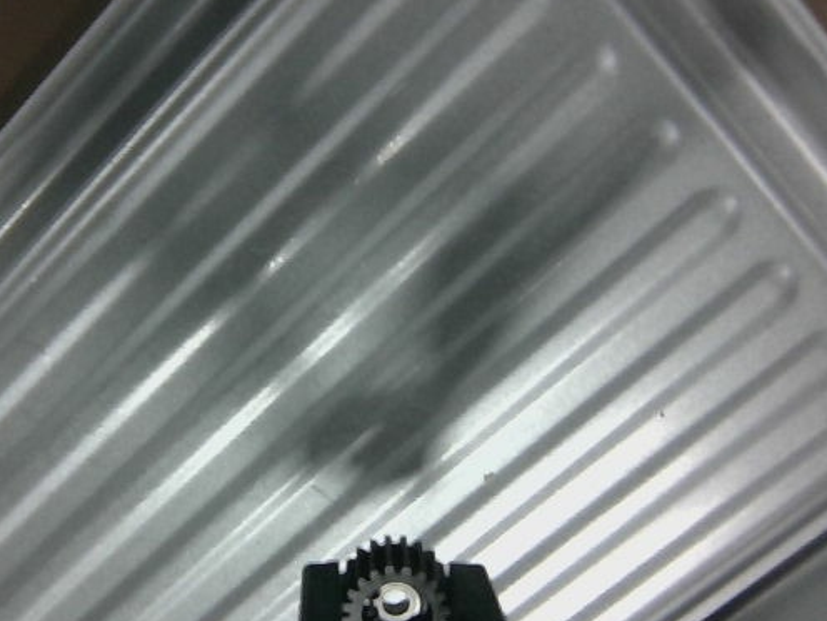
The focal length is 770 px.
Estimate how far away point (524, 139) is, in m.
0.156
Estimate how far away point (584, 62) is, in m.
0.151
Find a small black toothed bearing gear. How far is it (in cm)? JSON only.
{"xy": [394, 580], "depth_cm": 14.7}
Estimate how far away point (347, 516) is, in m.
0.180
